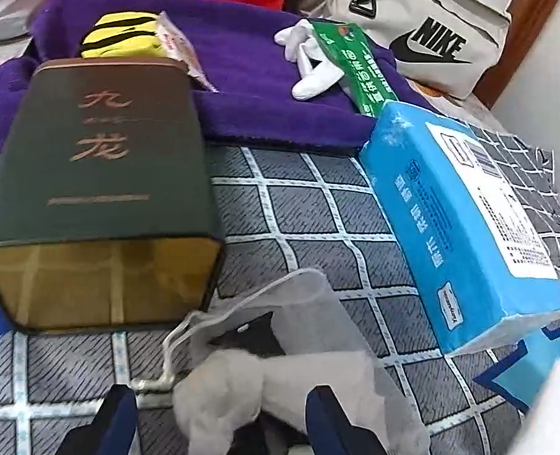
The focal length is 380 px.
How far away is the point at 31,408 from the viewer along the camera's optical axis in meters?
0.11

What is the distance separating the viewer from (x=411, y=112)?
0.768ft

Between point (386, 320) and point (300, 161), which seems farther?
point (300, 161)

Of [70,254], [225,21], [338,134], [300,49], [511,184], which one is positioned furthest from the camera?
[511,184]

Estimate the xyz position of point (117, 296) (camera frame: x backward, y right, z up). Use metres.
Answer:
(-0.122, -0.056, -0.023)

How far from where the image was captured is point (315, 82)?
0.30m

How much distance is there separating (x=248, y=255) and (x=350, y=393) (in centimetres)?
8.3

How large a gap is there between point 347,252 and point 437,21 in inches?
15.32

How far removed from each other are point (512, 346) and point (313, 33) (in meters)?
0.30

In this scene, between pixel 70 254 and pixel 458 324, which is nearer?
pixel 70 254

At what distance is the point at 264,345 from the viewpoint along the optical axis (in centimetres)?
15.5

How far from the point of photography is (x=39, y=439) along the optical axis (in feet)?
0.33

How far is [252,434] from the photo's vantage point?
12.9cm

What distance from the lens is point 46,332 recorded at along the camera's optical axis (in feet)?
0.42

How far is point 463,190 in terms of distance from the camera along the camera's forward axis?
196 mm

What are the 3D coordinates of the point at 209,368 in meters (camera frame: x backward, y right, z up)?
(-0.125, -0.024, -0.049)

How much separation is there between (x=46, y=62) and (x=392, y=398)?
233 millimetres
